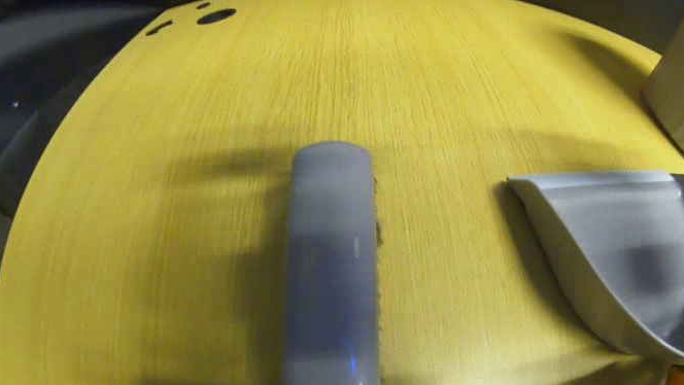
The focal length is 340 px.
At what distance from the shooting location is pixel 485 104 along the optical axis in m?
0.215

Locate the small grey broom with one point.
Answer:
(329,298)

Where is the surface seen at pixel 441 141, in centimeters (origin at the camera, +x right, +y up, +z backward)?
(6.0, 3.8, -19.5)

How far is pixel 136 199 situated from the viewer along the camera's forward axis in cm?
18.3

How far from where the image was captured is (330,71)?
231mm

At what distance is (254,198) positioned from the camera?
0.177m

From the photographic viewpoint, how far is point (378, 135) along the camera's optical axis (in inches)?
7.79

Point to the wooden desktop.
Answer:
(164,245)

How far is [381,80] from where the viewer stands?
0.225 m

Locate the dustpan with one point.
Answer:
(639, 266)

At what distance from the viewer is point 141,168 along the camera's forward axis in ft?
0.640

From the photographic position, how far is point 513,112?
0.694ft

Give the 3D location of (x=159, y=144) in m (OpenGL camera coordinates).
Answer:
(-0.126, 0.044, -0.204)
